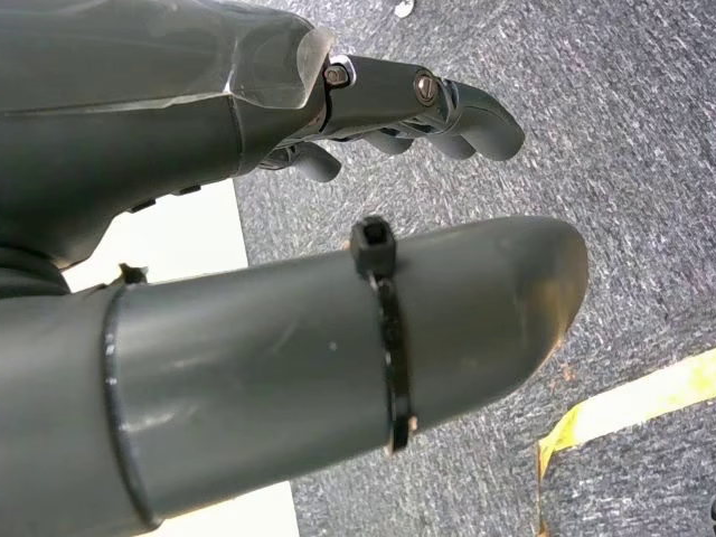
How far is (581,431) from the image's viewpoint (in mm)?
568

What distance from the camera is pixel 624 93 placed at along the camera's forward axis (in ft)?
1.834

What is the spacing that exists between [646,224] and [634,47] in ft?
0.710

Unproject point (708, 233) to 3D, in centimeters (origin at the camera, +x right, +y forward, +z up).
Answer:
(36.9, 47.8, 3.7)

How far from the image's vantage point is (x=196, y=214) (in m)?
1.236

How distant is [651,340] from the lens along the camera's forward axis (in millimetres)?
514

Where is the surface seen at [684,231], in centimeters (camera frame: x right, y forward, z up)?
(35.4, 49.6, 4.1)

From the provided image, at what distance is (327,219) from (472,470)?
570mm

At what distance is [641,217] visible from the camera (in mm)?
533

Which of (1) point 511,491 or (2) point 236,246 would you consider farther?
(2) point 236,246

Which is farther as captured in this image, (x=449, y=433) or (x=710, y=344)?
(x=449, y=433)

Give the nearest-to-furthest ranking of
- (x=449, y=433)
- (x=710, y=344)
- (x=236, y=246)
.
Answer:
1. (x=710, y=344)
2. (x=449, y=433)
3. (x=236, y=246)

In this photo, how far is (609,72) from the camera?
576 mm

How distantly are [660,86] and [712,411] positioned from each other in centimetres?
36.1

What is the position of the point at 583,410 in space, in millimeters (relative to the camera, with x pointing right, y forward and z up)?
(276, 569, -174)

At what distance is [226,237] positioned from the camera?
125.7cm

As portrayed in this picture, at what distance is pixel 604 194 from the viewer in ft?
1.866

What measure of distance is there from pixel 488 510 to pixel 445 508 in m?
0.081

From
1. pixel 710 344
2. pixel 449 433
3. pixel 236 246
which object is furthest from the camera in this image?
pixel 236 246

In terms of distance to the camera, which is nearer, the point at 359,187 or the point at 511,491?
the point at 511,491

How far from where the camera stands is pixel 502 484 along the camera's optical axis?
64.9 cm

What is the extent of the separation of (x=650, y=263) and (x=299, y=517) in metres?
0.863

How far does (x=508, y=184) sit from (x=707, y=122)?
0.252 m
